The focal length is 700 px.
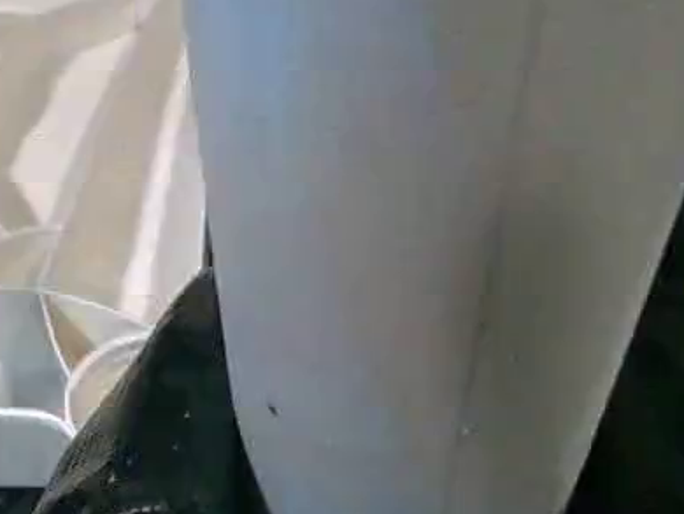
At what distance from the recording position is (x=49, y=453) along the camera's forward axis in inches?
8.19

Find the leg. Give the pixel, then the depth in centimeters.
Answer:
(479, 169), 4.8 centimeters

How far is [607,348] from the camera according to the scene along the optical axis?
0.061m

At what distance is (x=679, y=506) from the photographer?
61mm

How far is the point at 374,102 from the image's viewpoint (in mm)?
46

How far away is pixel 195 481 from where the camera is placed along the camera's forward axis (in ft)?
0.201

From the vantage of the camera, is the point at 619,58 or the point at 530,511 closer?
the point at 619,58

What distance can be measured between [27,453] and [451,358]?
190 mm

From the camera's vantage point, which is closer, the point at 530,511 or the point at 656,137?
the point at 656,137

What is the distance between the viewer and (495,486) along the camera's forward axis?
0.066m

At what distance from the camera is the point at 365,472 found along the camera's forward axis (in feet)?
0.210

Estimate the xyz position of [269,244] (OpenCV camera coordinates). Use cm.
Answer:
(-0.6, -0.1, 5.6)

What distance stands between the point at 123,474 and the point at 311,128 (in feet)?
0.113

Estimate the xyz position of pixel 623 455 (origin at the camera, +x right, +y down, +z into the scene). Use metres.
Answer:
(0.028, 0.020, 0.068)

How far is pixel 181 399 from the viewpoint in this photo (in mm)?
67

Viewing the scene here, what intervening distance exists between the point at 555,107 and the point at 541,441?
0.108 feet
